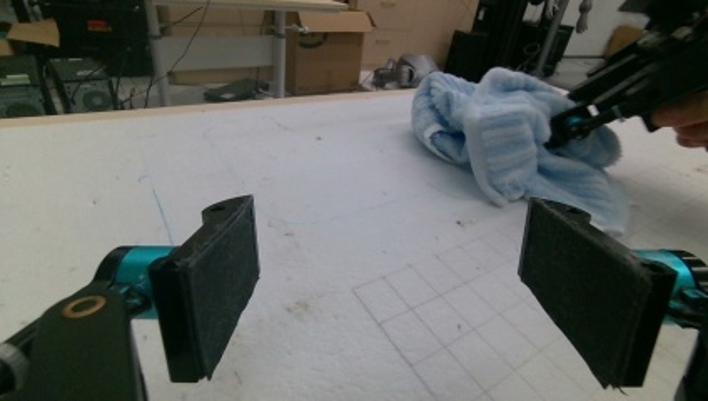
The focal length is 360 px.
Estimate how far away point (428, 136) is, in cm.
32.0
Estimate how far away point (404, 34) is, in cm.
285.4
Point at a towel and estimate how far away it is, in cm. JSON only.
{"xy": [480, 122], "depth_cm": 27.3}
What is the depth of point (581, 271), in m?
0.077
